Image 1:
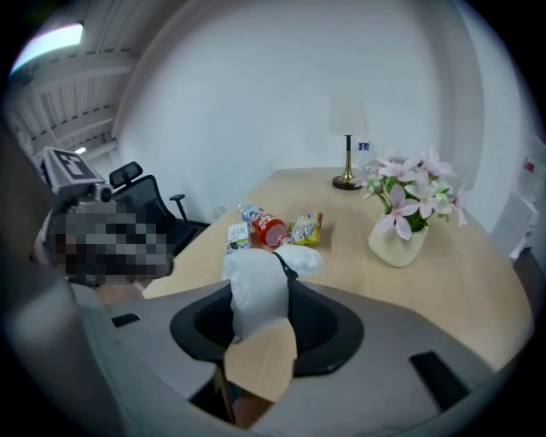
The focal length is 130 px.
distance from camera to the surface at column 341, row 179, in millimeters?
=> 500
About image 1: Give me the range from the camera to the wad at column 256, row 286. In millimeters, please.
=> 90
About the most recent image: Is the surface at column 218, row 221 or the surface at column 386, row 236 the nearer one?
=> surface at column 386, row 236
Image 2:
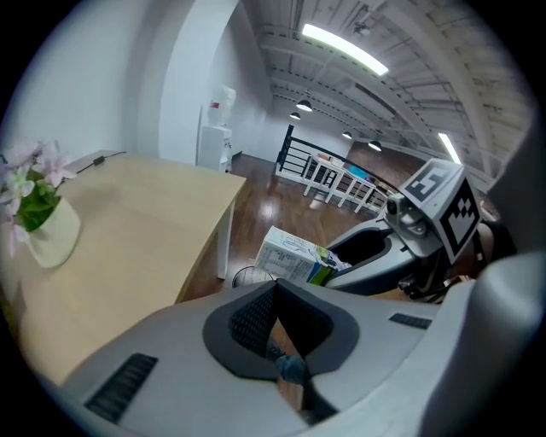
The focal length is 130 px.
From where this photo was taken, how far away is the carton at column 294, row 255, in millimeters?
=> 123
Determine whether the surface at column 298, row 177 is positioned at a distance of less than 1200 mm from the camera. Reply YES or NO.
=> NO.
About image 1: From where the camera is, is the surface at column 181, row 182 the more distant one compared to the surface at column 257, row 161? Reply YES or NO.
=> YES.
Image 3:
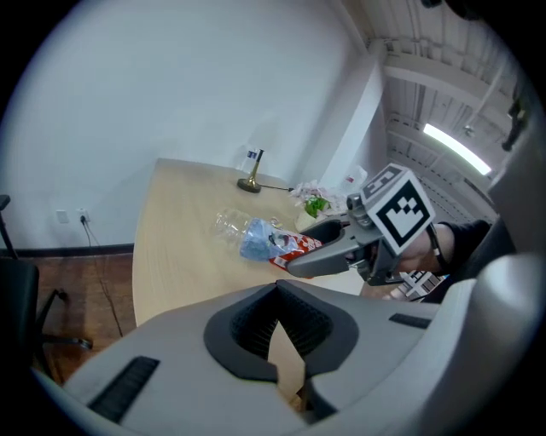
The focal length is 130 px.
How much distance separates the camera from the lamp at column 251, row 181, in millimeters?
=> 642
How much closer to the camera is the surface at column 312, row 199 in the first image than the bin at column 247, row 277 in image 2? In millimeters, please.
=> 457
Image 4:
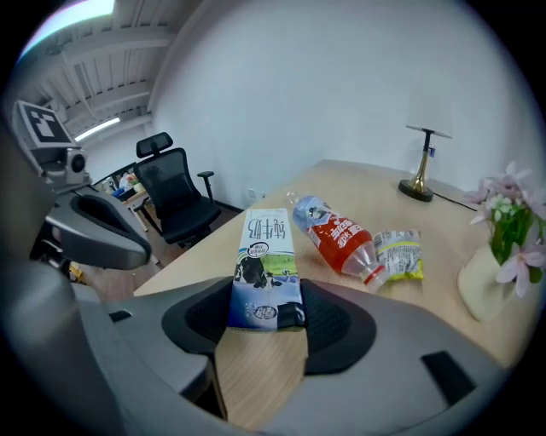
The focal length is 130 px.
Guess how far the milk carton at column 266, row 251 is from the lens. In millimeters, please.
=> 103
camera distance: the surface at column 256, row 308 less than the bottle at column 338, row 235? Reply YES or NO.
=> YES.
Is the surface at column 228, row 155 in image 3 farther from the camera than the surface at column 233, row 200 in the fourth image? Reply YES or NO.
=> NO.
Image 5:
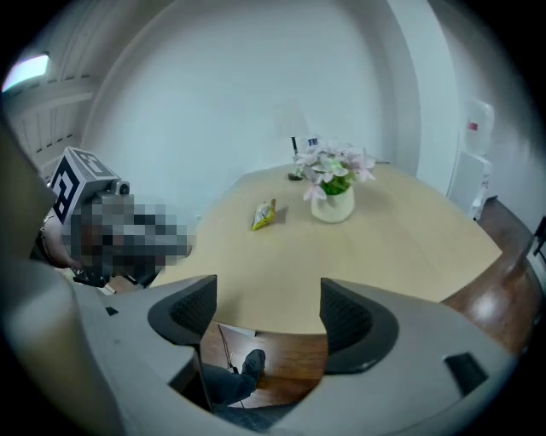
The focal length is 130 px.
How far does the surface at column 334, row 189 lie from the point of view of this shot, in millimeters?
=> 266
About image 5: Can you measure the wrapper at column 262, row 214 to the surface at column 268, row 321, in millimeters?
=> 252
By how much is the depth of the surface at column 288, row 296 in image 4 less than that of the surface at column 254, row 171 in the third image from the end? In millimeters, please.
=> 549
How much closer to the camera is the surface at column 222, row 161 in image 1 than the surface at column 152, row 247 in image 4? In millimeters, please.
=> 298
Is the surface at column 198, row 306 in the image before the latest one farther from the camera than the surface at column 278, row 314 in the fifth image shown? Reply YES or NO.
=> NO.
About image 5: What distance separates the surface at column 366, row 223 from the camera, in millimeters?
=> 276
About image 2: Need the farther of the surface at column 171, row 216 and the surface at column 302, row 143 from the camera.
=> surface at column 302, row 143
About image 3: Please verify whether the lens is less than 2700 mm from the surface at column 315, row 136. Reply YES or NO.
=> YES.
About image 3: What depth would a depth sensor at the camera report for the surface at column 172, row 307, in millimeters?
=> 130
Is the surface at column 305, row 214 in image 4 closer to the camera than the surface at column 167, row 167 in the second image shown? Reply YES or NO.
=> YES.
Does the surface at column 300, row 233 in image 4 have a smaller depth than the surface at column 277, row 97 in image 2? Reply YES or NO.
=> YES.
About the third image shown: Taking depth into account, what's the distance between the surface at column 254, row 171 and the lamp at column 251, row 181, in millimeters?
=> 55
